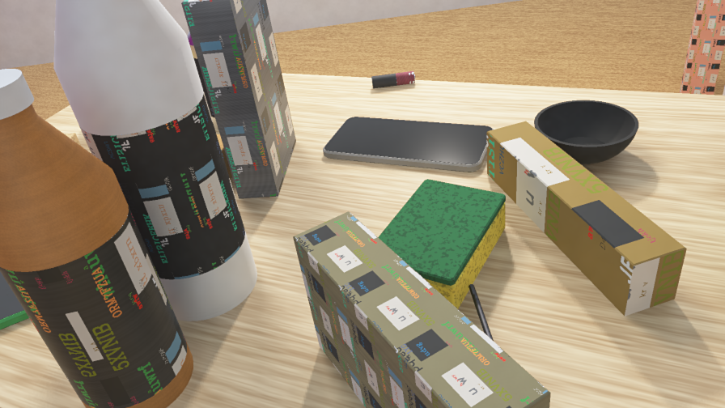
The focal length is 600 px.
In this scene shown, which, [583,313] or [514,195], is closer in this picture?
[583,313]

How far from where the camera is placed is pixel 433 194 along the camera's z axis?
458 mm

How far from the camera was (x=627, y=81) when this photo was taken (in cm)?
251.4

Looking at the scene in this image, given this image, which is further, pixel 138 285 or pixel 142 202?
pixel 142 202

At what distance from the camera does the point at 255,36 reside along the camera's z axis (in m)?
0.501

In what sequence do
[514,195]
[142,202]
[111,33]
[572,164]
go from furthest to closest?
[514,195]
[572,164]
[142,202]
[111,33]

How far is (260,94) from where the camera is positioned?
50.5cm

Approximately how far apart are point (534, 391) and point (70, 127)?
0.668 metres

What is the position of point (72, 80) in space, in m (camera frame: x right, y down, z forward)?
(-0.157, -0.067, 0.324)

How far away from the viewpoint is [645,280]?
365 millimetres

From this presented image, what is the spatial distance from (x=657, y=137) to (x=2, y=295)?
1.862 ft

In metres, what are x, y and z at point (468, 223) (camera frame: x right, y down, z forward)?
(0.075, 0.013, 0.424)

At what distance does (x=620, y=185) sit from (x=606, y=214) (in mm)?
111

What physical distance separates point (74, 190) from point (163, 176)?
75 mm

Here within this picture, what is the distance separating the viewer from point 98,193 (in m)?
0.295

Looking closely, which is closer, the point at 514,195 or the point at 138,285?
the point at 138,285

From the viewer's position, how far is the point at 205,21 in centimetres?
45.2

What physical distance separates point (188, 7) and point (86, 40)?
0.146 metres

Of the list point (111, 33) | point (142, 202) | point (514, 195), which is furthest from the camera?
point (514, 195)

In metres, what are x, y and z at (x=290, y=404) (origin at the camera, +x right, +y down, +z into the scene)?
(-0.043, 0.119, 0.356)

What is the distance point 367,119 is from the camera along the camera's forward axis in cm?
62.8

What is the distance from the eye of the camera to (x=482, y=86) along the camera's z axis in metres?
0.677

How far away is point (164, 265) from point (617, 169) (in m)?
0.374
